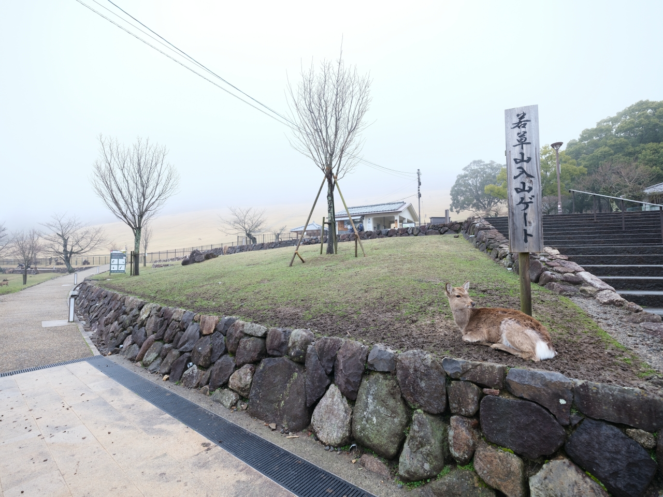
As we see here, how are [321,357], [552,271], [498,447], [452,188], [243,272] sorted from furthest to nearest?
[452,188], [243,272], [552,271], [321,357], [498,447]

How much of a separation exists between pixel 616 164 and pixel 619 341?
30.6 meters

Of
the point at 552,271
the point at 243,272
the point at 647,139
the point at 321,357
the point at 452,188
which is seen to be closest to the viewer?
the point at 321,357

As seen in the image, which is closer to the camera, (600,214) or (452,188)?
(600,214)

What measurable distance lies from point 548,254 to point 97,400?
778 centimetres

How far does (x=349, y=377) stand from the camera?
136 inches

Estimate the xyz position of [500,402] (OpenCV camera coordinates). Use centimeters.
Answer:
(131, 119, 257)

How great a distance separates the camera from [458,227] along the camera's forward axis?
14578mm

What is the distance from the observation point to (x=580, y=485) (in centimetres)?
220

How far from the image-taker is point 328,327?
14.3 feet

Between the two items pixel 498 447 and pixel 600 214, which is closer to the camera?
pixel 498 447

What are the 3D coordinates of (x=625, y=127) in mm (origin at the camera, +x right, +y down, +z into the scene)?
(25497, -10536, 28828)

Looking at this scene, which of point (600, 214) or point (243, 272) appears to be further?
point (600, 214)

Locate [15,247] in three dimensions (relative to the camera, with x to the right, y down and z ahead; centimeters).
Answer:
(-2993, -12, 3145)

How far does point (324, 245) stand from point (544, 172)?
24.2 metres

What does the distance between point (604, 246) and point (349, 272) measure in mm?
5710

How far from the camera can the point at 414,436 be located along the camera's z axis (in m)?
2.92

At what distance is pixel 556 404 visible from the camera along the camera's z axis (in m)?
2.37

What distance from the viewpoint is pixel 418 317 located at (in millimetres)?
4316

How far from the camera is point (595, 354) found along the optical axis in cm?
295

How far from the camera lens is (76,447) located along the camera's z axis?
353 centimetres

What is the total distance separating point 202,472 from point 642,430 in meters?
3.44

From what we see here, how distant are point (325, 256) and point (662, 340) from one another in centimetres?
894
